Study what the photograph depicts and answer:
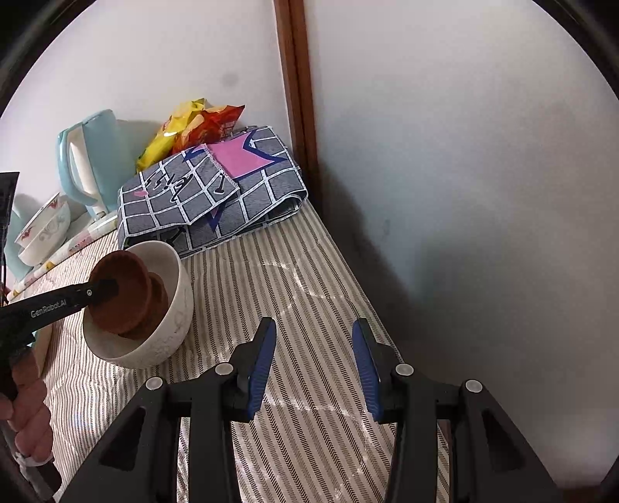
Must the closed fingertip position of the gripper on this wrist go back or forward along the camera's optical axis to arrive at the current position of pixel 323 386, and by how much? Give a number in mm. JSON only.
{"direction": "forward", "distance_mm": 34}

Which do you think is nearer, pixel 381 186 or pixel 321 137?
pixel 381 186

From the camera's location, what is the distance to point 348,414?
0.486 feet

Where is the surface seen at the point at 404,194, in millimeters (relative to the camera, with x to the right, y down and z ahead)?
(119, -91, 290)

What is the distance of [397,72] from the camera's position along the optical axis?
0.192 metres

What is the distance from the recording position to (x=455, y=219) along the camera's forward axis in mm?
216

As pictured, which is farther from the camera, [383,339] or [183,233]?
[183,233]

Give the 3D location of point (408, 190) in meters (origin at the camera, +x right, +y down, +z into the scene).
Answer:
(0.120, -0.094, 0.279)

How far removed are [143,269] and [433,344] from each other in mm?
387

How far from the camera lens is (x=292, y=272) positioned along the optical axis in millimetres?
235

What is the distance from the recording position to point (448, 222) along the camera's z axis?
22.9 cm

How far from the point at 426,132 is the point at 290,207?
17.8cm

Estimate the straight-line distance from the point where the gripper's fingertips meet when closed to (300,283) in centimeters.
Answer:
10.0

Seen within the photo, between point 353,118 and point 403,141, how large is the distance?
0.126 m

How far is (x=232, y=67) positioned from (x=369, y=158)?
14.42 inches

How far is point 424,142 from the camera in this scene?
0.214 m

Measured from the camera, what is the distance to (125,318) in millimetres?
152

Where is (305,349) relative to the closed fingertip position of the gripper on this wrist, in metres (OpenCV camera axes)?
(-0.009, 0.033, 0.054)

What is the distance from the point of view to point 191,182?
0.926ft

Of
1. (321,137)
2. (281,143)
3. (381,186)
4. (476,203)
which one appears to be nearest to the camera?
(476,203)

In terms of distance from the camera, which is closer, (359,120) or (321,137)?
(359,120)

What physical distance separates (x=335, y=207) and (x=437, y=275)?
0.323 meters

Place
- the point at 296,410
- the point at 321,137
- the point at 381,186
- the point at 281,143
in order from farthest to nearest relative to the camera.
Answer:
the point at 321,137 > the point at 381,186 > the point at 281,143 > the point at 296,410

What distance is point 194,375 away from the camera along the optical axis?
6.61 inches

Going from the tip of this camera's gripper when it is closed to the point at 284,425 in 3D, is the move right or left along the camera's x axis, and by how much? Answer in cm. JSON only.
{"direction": "left", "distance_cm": 2.3}

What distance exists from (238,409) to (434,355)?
353 millimetres

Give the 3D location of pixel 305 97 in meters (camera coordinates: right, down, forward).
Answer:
(-0.020, -0.362, 0.427)
